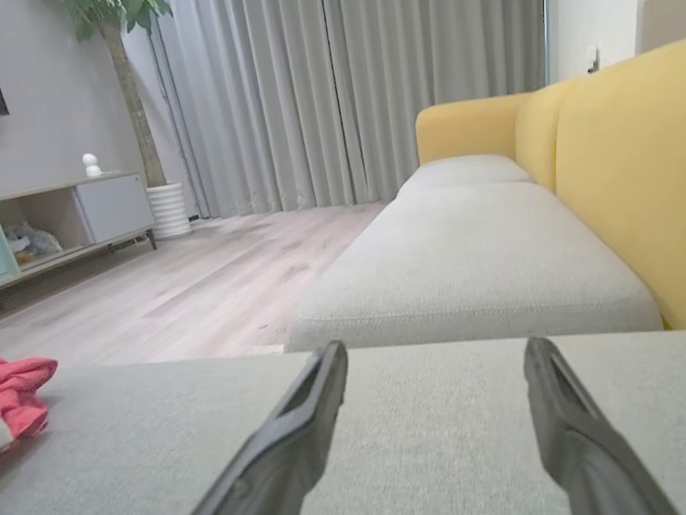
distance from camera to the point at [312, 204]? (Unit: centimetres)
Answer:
Roughly 398 centimetres.
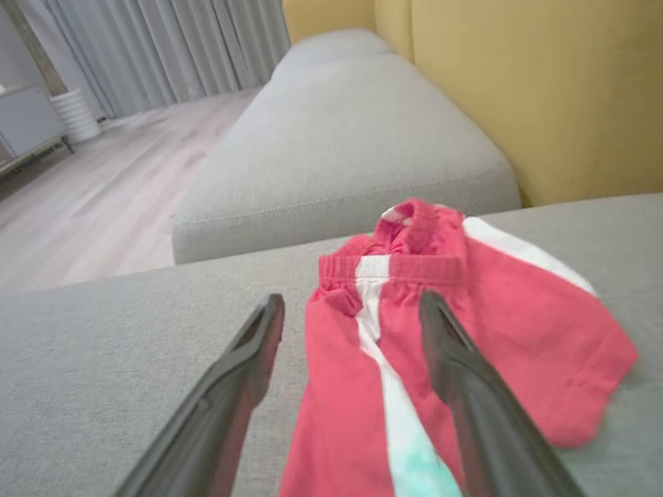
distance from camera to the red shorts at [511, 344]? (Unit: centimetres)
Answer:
Roughly 18 centimetres.
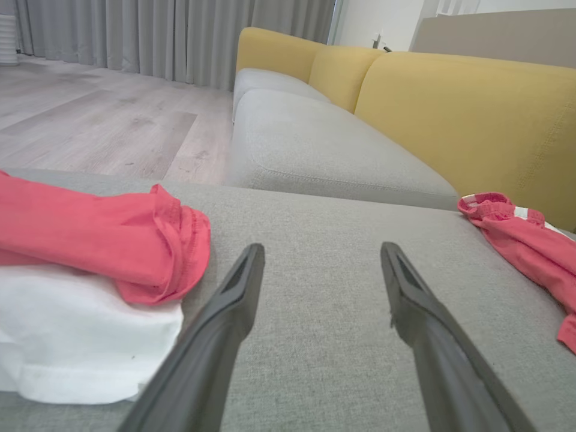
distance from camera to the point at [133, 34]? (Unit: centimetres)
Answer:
Roughly 306 centimetres.
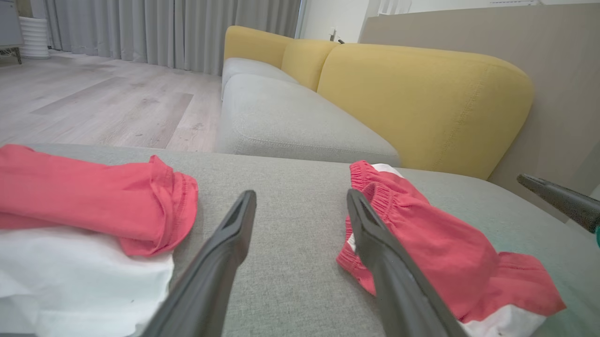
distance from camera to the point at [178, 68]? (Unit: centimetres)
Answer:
Roughly 305 centimetres.
